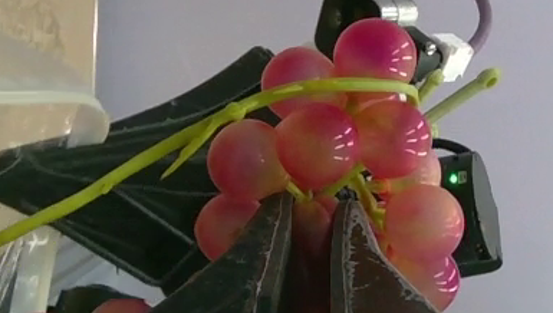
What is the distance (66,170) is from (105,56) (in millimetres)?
650

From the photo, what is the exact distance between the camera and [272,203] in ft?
0.433

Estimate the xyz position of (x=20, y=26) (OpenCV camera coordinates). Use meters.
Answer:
(-0.246, -0.127, 0.622)

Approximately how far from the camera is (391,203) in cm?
14.3

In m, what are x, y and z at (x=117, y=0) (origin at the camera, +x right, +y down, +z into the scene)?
(-0.208, -0.206, 0.829)

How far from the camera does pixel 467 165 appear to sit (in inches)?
11.83

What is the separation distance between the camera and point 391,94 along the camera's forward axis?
14.4cm

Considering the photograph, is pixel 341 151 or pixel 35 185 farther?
pixel 35 185

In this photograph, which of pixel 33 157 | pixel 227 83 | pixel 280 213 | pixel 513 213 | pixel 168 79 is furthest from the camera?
pixel 168 79

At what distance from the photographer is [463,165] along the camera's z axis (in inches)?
11.86

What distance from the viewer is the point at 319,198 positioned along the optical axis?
0.454 ft

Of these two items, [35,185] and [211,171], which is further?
[35,185]

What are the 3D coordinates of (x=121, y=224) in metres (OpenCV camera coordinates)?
(-0.059, 0.026, 0.249)

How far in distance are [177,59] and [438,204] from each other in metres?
0.720

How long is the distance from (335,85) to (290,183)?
0.024m

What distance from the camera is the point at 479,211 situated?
0.294 m

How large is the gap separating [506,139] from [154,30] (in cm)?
47.8

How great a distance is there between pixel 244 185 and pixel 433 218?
4.3 centimetres

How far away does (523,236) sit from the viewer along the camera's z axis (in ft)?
2.538

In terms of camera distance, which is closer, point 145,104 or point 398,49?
point 398,49

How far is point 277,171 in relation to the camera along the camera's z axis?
0.459 ft

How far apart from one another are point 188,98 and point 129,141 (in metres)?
0.036

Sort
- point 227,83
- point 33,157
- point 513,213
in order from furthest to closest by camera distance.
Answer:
point 513,213, point 227,83, point 33,157
